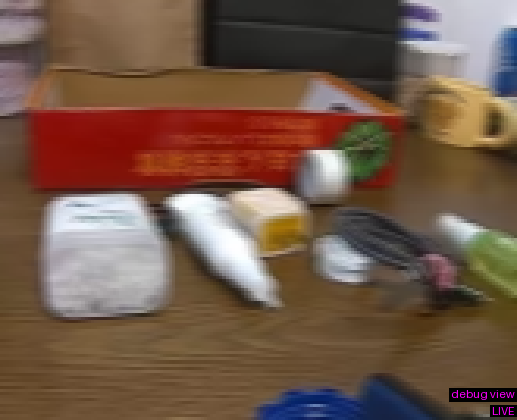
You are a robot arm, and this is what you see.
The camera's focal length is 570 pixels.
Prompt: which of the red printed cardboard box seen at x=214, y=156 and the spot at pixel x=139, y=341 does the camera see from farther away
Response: the red printed cardboard box seen at x=214, y=156

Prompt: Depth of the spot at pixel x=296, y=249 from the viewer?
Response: 391 mm

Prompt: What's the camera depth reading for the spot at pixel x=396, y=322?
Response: 321 mm

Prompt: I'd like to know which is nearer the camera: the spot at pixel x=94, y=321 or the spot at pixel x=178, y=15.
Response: the spot at pixel x=94, y=321

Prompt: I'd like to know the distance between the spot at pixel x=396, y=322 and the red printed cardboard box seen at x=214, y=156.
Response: 225 mm

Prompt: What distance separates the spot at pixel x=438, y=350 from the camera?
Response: 300 mm

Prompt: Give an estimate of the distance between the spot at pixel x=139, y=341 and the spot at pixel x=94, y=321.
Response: 30 mm

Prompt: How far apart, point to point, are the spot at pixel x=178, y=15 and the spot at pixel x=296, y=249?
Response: 454 mm

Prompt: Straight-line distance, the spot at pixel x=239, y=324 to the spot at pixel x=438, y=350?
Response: 112 mm

